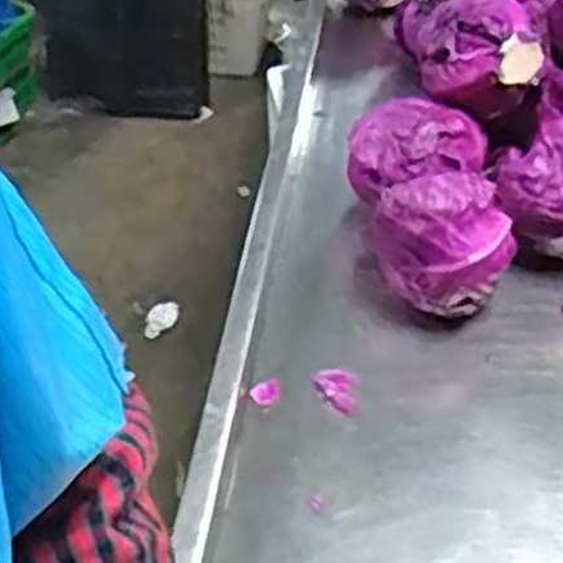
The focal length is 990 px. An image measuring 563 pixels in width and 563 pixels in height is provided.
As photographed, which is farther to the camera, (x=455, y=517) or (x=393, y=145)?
(x=393, y=145)

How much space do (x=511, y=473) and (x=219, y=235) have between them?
4.493 ft

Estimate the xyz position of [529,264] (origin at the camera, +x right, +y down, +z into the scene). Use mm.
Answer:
(219, -15, 872)

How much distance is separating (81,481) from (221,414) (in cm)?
29.9

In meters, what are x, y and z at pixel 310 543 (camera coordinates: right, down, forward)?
(0.019, 0.171, 0.653)

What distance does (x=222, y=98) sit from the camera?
7.476 feet

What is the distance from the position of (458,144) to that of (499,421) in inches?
9.65

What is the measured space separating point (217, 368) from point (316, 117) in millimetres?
394

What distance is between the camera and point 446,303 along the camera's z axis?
774 mm

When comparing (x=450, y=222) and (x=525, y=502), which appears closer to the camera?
(x=525, y=502)

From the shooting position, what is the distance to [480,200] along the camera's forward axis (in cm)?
75.8

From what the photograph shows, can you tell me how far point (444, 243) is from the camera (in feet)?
2.449

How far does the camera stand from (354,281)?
2.884ft

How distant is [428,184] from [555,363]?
0.564 feet

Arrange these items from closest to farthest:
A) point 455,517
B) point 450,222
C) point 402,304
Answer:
point 455,517, point 450,222, point 402,304

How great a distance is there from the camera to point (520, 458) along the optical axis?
701 mm

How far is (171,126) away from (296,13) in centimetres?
39.3

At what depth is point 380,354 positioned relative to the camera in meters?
0.789

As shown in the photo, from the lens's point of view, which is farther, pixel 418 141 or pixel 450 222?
pixel 418 141

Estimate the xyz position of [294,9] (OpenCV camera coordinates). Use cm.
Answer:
(2.9, -59.8, 215.4)

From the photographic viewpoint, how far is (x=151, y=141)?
2.256 metres

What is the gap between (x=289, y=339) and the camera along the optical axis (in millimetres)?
794

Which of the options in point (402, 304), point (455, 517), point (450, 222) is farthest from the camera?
point (402, 304)
